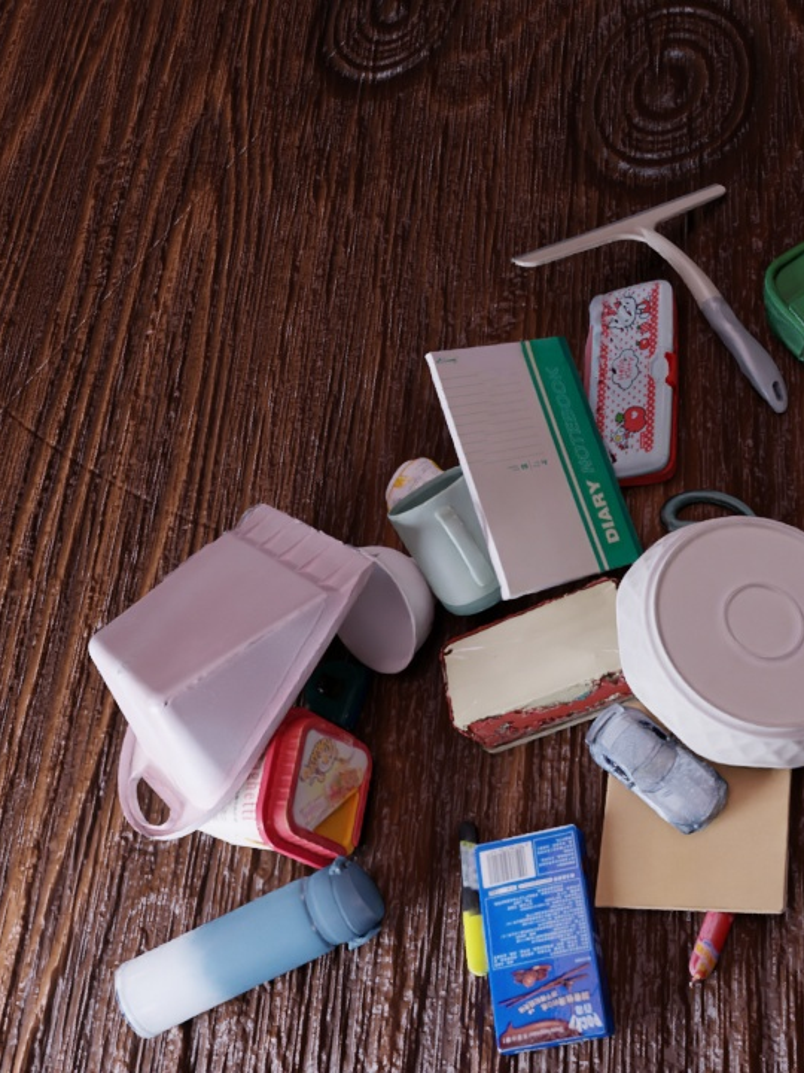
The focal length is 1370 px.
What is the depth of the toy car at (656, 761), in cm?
104.1
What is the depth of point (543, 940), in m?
1.022
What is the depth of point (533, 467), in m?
1.127
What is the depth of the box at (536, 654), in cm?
109.7
